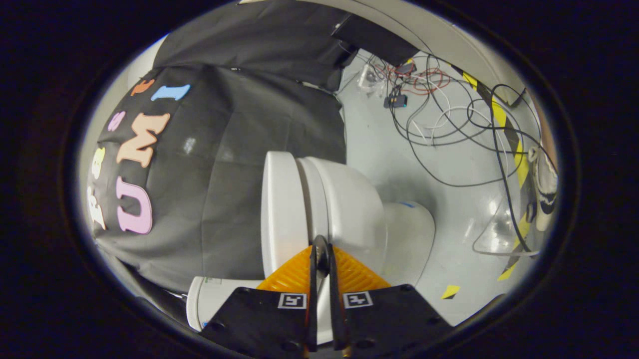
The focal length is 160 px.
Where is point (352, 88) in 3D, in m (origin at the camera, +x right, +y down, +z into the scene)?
(0.175, -0.681, 0.812)

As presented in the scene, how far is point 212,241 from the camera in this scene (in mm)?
554

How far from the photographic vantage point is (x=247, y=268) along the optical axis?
59.7 centimetres

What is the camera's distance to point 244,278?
573 mm

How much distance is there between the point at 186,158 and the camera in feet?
1.797

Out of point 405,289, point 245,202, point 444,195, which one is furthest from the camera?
point 245,202

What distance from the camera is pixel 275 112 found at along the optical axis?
2.568ft

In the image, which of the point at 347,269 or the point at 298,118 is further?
the point at 298,118

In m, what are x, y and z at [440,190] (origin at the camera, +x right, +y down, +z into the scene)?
(0.302, 0.011, 0.344)

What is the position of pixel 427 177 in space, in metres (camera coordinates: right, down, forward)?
(0.289, -0.029, 0.387)

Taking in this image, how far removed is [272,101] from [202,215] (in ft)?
2.497

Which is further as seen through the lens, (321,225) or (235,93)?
(235,93)

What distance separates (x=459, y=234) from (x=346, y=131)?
2.567ft

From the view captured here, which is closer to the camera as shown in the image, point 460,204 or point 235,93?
point 460,204

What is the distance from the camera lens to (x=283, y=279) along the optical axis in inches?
3.38

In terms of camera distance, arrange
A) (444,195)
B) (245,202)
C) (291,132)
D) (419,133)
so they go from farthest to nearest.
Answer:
(291,132) → (245,202) → (419,133) → (444,195)

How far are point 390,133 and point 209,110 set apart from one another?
879mm

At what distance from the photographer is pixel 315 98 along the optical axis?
2.968 feet

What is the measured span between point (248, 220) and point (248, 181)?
0.199 meters

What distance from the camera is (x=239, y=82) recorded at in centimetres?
68.9

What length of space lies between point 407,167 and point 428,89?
0.303 m

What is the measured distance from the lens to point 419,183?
1.358 feet

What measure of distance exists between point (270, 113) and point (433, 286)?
3.525 feet
